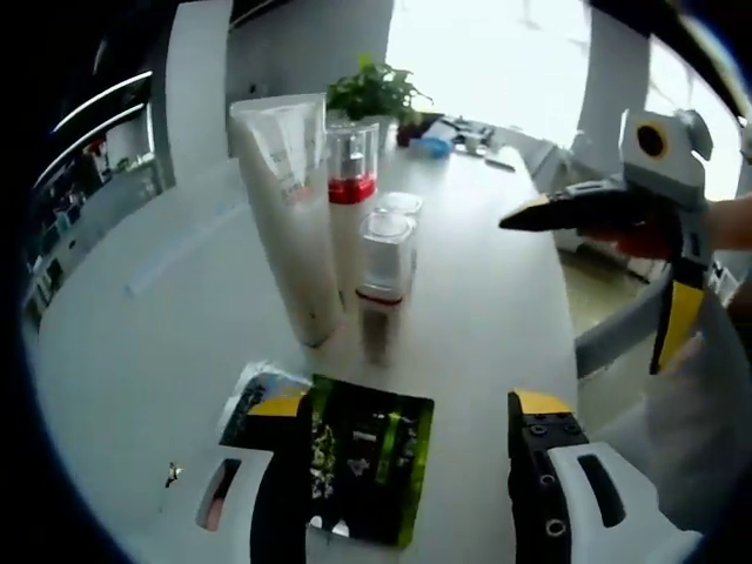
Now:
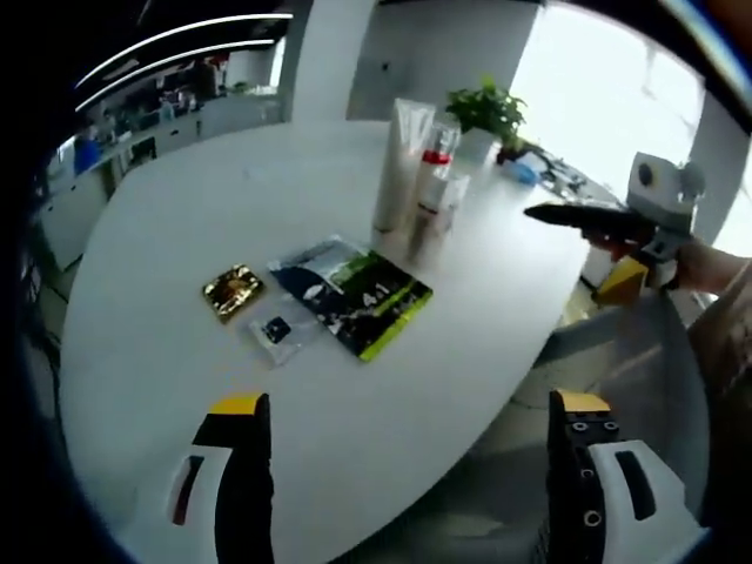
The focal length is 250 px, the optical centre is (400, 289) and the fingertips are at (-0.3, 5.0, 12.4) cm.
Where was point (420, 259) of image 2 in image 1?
[388, 356]
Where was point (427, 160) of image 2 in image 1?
[338, 200]
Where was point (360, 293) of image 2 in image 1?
[341, 462]
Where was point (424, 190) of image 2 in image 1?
[360, 267]
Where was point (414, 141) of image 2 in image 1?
[303, 175]
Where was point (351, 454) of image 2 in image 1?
out of view
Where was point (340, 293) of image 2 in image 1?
[317, 475]
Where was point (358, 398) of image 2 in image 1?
out of view
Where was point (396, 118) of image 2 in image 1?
[247, 139]
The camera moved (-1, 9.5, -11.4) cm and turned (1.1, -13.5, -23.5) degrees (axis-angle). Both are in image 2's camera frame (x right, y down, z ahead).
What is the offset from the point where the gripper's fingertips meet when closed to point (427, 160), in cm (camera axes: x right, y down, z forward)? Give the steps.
Same point in image 1: (338, 200)
Lens distortion: too large to triangulate
Estimated depth: about 26.3 cm
Right of the camera: about 3.1 cm
Down from the camera: about -15.0 cm
Offset = (right, down, depth) - fingertips = (3.1, -15.0, 26.3) - (-0.3, 5.0, 12.4) = (3.4, -20.0, 13.9) cm
Between the fingers? no
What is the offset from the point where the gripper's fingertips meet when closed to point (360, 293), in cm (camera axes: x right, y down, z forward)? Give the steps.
Same point in image 1: (341, 462)
Lens distortion: too large to triangulate
Estimated depth: about 25.8 cm
Right of the camera = (x - centre x) * depth / focal length = (360 - 400) * 25.8 / 250 = -4.1 cm
Down from the camera = (y - centre y) * depth / focal length = (293 - 289) * 25.8 / 250 = 0.4 cm
Offset = (right, down, depth) - fingertips = (-4.1, 0.4, 25.8) - (-0.3, 5.0, 12.4) = (-3.8, -4.6, 13.4) cm
Between the fingers? no
